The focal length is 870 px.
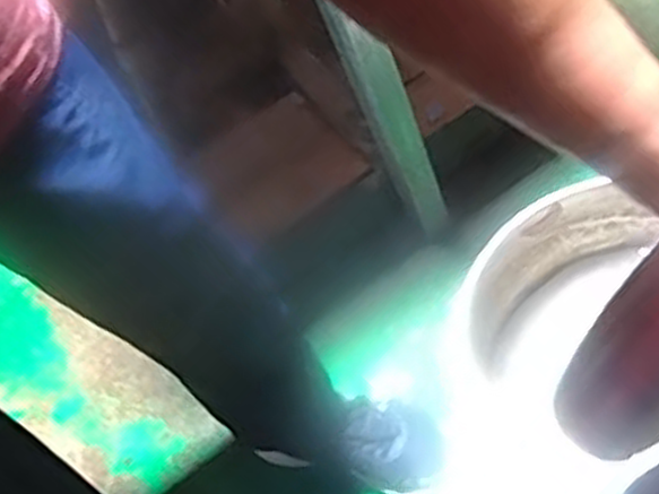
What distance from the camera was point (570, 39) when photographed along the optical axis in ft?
1.184

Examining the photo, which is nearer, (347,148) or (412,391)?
(412,391)

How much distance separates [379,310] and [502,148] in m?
0.275

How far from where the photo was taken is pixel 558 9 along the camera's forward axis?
359 millimetres

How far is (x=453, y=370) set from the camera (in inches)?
40.61

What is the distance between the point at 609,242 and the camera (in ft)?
3.004

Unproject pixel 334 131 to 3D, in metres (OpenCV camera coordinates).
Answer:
(0.012, -0.163, 1.271)

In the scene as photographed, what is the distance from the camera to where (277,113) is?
4.310ft

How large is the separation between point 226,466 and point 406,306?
28.9 cm

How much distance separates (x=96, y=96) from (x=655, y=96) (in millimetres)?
350

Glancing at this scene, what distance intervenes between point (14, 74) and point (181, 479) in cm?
65.6

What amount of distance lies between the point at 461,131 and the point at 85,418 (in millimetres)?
615

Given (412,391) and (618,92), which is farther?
(412,391)

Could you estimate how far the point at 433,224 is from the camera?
3.583ft

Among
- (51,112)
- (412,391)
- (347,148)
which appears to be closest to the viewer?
(51,112)

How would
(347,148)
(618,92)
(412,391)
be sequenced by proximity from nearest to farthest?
1. (618,92)
2. (412,391)
3. (347,148)

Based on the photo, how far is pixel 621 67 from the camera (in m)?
0.370

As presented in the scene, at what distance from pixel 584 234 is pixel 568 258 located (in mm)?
34

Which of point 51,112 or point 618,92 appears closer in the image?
point 618,92

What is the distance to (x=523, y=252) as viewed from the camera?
87.8cm

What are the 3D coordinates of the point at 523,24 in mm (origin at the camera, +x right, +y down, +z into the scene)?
(81, -91, 359)

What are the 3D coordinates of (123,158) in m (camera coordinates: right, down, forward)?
(-0.129, -0.055, 0.583)

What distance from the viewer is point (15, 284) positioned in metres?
1.346
